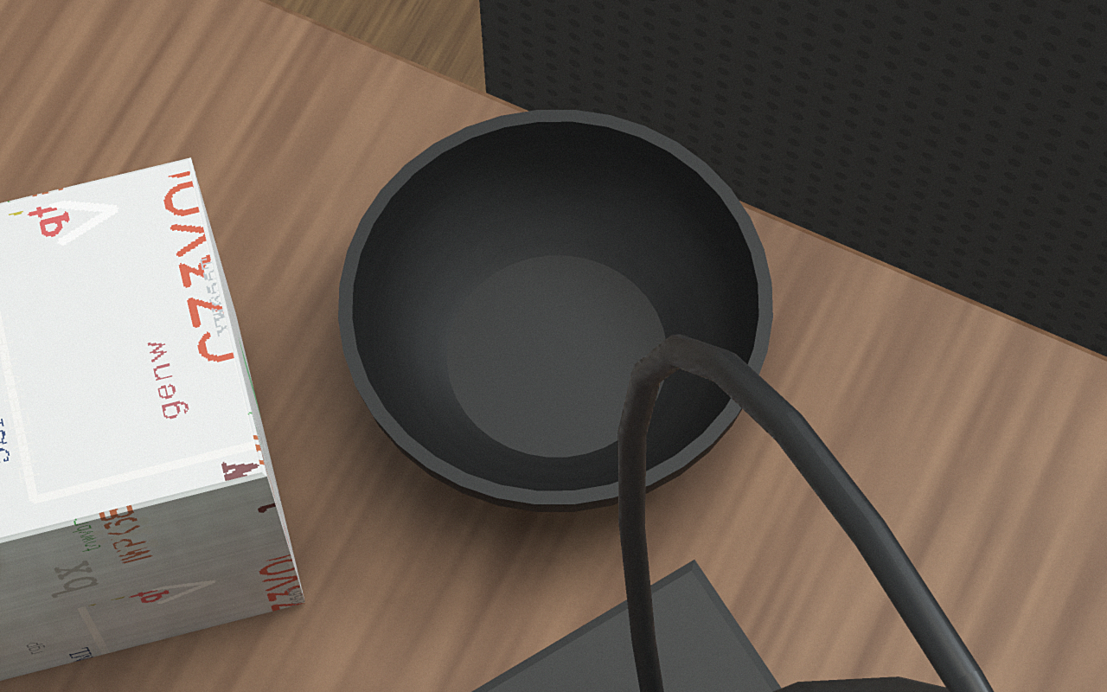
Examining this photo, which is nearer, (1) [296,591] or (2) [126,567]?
(2) [126,567]

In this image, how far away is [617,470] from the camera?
23.32 inches

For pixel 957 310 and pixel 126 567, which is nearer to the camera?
pixel 126 567

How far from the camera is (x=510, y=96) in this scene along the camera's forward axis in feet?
3.90

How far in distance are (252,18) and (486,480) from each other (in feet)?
0.48

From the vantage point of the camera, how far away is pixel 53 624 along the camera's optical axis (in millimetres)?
563

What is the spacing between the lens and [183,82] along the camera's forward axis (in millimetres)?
643

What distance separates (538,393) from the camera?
60.6cm

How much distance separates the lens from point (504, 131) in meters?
0.60

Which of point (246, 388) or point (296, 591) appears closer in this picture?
point (246, 388)

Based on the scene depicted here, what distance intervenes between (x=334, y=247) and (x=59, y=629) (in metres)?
0.11

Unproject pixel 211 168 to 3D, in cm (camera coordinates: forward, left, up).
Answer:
(63.4, 7.9, 4.1)

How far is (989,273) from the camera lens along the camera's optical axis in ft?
3.70

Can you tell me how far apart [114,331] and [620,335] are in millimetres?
127

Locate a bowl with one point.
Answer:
(548, 304)

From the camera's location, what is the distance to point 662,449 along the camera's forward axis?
59.2cm

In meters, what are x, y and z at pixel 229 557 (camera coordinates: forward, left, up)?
(0.554, 0.065, -0.043)

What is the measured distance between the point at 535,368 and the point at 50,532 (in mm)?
132
